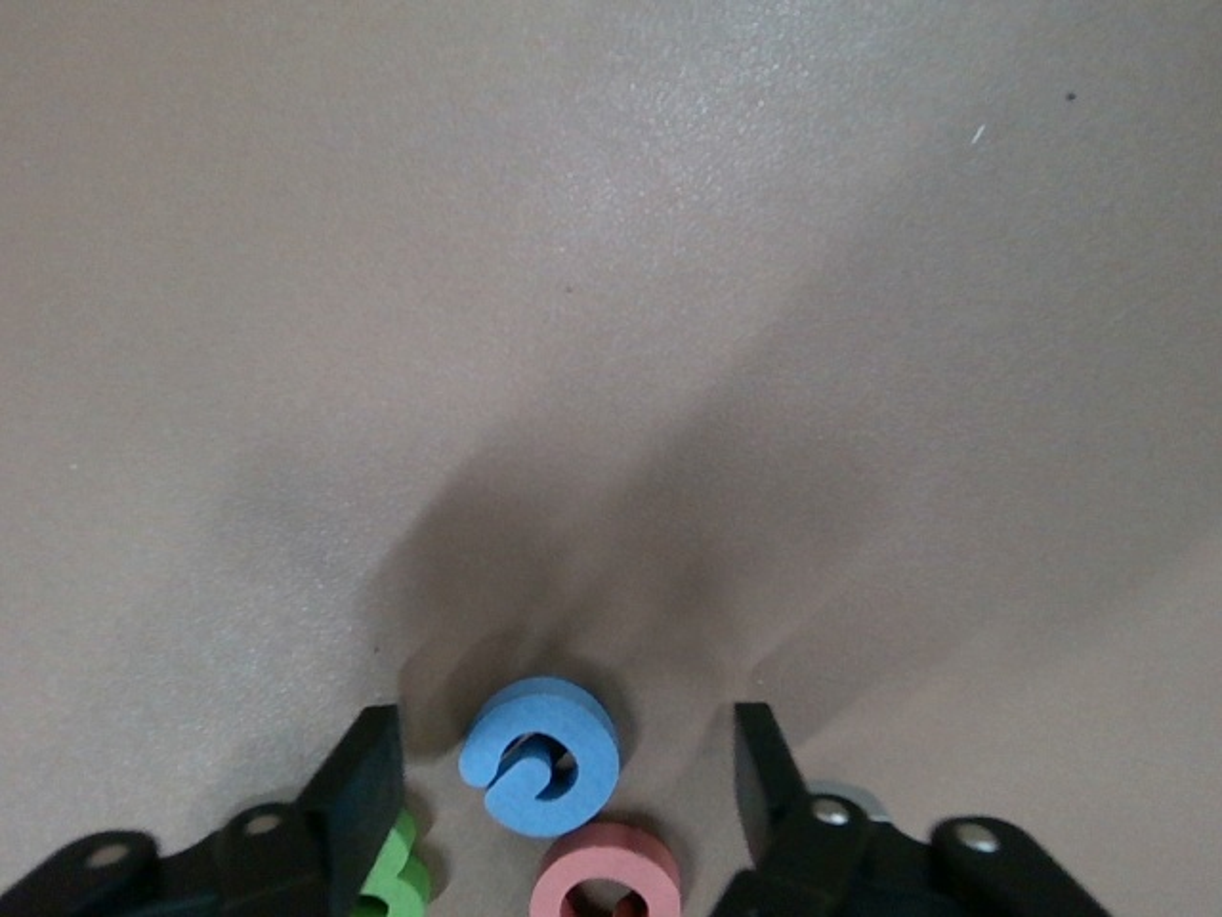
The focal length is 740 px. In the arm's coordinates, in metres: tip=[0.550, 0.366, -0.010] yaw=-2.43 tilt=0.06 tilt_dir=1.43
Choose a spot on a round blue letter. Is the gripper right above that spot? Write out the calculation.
Round blue letter: pixel (543, 755)
Where the gripper would land: (566, 730)
Gap right in the picture: about -0.004 m
Gap up in the picture: about -0.002 m
Picture right, in the arm's axes = (cos(yaw), sin(yaw)) = (cos(-2.43), sin(-2.43)) = (-0.757, -0.653)
Picture up, in the arm's axes = (-sin(yaw), cos(yaw)) = (0.653, -0.757)
Move = gap right * picture right + gap up * picture up = -0.004 * (-0.757, -0.653) + (-0.002) * (0.653, -0.757) = (0.002, 0.004) m
Goal = tip + move = (0.550, 0.366) + (0.002, 0.004) = (0.552, 0.370) m
Length of the move = sqrt(0.002^2 + 0.004^2) = 0.004 m
Lined up (within 0.02 m)? 0.004 < 0.02, so yes
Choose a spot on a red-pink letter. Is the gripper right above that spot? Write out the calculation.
Red-pink letter: pixel (606, 874)
Where the gripper would land: (566, 730)
Gap right in the picture: about 0.008 m
Gap up in the picture: about -0.028 m
Picture right, in the arm's axes = (cos(yaw), sin(yaw)) = (cos(-2.43), sin(-2.43)) = (-0.757, -0.653)
Picture up, in the arm's axes = (-sin(yaw), cos(yaw)) = (0.653, -0.757)
Move = gap right * picture right + gap up * picture up = 0.008 * (-0.757, -0.653) + (-0.028) * (0.653, -0.757) = (-0.024, 0.016) m
Goal = tip + move = (0.550, 0.366) + (-0.024, 0.016) = (0.526, 0.382) m
Length of the move = sqrt((-0.024)^2 + 0.016^2) = 0.029 m
Lined up (within 0.02 m)? 0.029 >= 0.02, so no
